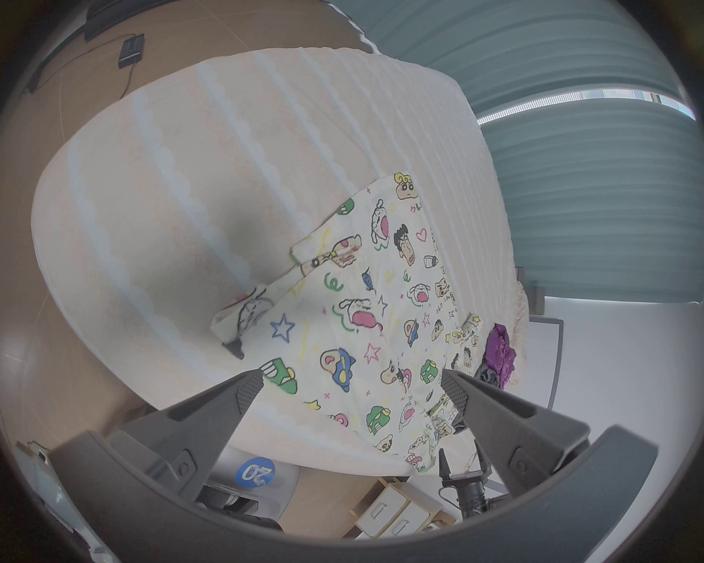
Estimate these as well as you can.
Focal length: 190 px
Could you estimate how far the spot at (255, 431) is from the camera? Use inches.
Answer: 5.7 in.
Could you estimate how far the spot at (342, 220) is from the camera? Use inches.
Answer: 7.8 in.
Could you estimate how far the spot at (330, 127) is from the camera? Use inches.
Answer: 7.8 in.
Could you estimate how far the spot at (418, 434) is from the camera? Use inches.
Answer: 11.7 in.
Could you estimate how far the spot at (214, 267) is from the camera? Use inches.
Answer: 5.2 in.
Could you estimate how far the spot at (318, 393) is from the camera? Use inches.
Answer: 7.1 in.
